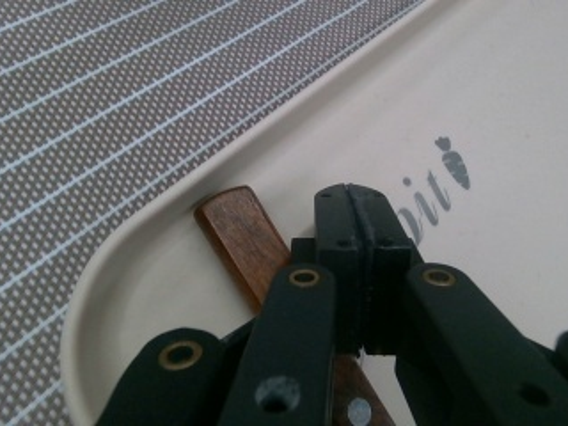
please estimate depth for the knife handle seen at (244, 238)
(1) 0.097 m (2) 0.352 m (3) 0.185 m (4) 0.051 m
(1) 0.097 m
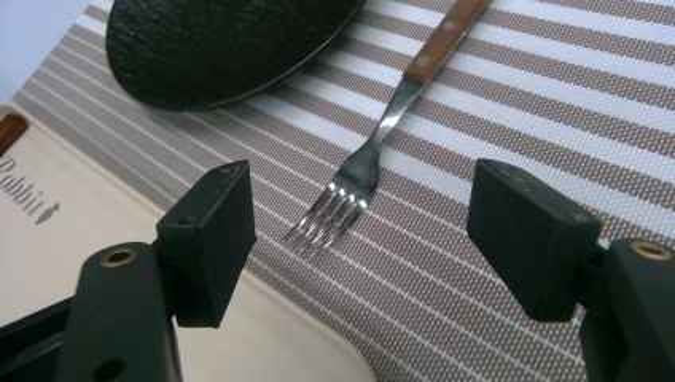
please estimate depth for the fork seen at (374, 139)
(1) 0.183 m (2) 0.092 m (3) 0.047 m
(1) 0.183 m
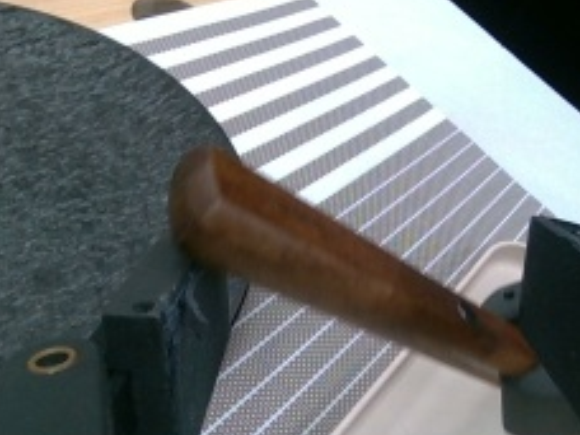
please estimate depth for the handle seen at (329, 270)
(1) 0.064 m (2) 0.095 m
(2) 0.095 m
